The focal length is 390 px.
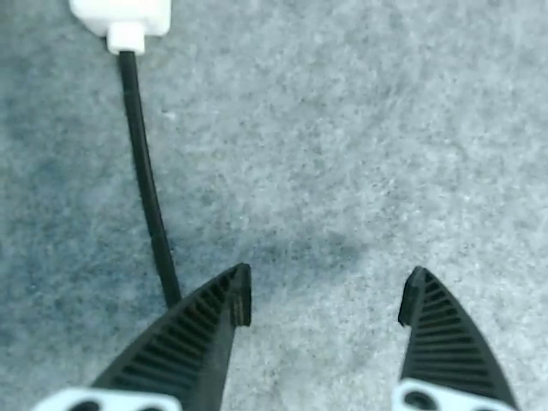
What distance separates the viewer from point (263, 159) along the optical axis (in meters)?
0.141

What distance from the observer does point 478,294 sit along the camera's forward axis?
5.70 inches

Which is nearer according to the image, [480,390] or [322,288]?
[480,390]

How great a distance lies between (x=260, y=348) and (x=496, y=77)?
0.437ft

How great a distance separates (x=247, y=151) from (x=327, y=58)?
0.149 feet

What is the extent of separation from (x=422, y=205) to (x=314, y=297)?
5.3 centimetres

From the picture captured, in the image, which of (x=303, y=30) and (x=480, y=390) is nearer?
(x=480, y=390)

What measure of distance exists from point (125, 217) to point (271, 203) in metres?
0.052

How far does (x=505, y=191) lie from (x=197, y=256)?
11.7 cm

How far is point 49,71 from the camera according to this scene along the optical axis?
0.137 meters

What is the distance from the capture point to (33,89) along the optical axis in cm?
13.7

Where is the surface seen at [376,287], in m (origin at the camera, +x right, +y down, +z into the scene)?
(0.034, 0.030, 0.143)

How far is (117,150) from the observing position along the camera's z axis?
0.454 ft

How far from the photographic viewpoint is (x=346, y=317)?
0.469 feet

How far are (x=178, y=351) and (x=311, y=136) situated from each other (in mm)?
86

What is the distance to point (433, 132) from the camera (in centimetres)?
14.4

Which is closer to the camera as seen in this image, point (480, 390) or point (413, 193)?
point (480, 390)

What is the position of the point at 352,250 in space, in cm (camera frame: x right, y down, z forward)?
(2.5, 1.6, 14.3)

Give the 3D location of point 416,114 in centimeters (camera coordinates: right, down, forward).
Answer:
(4.9, -3.4, 14.3)

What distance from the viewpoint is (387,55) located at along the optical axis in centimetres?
14.3

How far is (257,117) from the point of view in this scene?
5.56 inches
